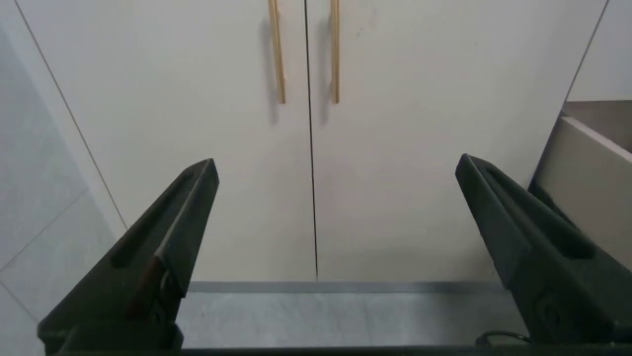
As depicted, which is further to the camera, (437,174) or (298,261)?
(298,261)

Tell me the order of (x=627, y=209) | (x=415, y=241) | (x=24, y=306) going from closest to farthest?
(x=627, y=209) → (x=24, y=306) → (x=415, y=241)

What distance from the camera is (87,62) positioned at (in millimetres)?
497

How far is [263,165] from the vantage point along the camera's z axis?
0.596 metres

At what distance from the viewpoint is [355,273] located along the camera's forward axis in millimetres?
758

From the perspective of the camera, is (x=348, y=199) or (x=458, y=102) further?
(x=348, y=199)

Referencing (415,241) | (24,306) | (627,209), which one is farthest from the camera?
(415,241)

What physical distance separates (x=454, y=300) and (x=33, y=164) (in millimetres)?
949

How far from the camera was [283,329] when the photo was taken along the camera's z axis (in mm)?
794

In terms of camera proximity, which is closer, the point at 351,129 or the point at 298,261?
the point at 351,129

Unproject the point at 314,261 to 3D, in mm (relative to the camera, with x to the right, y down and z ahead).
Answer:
(-3, 184, 739)

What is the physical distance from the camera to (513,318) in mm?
798

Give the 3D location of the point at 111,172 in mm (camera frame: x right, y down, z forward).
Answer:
(-392, -17, 610)

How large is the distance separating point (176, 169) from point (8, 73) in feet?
0.904

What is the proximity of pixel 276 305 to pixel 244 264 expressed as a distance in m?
0.172

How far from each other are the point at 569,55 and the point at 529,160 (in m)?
0.182

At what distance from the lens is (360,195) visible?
0.631 m

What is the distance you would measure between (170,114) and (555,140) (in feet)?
2.215

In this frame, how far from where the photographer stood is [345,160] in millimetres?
587

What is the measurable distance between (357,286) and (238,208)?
0.397 m

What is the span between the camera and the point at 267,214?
26.01 inches

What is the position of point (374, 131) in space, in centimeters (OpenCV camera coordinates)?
(10.1, -8.7, 55.3)

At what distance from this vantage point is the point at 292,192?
0.629 m
